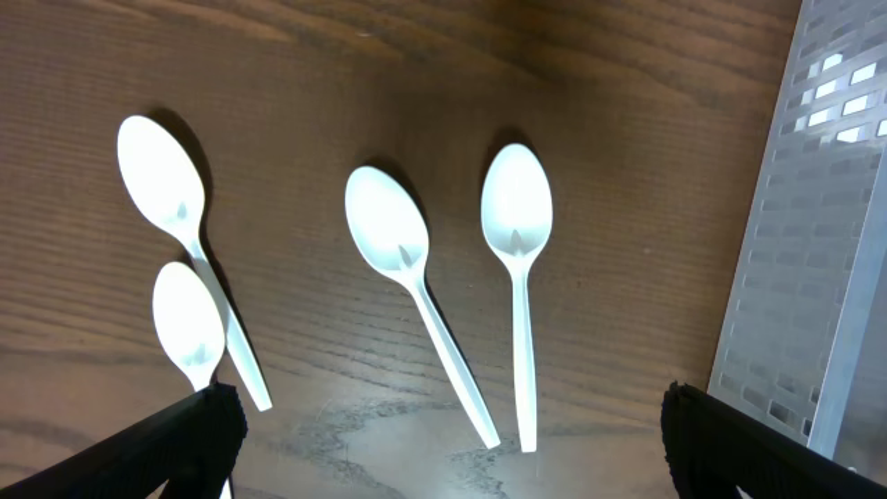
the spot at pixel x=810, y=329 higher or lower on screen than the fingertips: higher
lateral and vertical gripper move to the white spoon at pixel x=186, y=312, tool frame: 14 centimetres to the left, 6 centimetres down
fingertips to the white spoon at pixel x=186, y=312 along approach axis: 13 centimetres
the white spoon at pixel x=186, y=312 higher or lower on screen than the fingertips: higher
